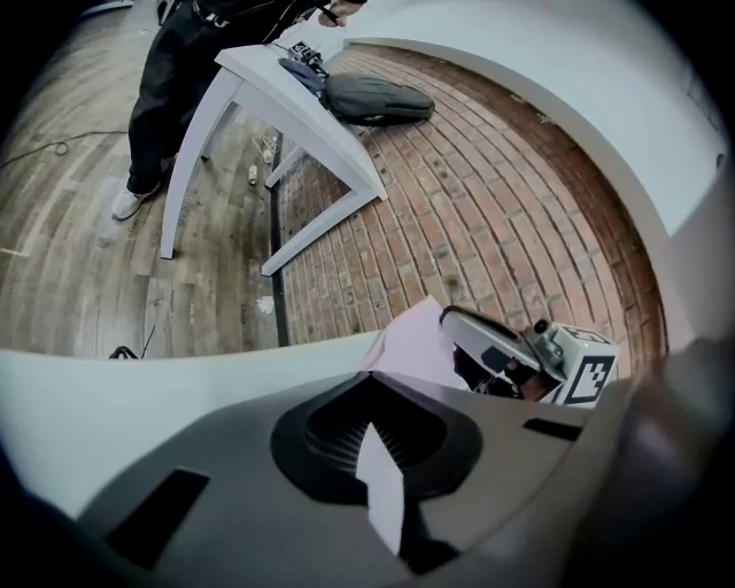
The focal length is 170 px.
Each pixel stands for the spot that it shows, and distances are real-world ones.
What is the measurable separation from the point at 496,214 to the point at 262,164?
1647 mm

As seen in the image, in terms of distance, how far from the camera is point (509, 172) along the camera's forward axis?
1.165 ft

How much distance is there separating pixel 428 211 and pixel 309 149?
37.5cm

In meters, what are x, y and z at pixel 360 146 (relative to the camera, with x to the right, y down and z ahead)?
(-0.028, -0.570, 0.562)

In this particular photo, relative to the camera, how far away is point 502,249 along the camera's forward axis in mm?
367

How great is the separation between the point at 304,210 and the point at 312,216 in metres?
0.098

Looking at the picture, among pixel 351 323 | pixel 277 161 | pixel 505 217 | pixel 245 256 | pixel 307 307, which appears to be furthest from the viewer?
pixel 277 161

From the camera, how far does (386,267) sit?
21.12 inches

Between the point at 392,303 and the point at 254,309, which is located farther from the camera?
the point at 254,309

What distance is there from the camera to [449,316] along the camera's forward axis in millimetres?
153

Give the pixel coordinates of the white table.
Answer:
[125, 391]

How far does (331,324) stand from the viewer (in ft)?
2.077

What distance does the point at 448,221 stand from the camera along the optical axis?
447 mm

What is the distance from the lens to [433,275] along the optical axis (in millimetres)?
457

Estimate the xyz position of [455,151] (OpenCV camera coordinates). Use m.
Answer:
(0.294, -0.467, 0.443)

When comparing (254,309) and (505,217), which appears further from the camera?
(254,309)

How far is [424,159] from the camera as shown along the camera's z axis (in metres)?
0.499

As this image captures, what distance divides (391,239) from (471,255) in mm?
247
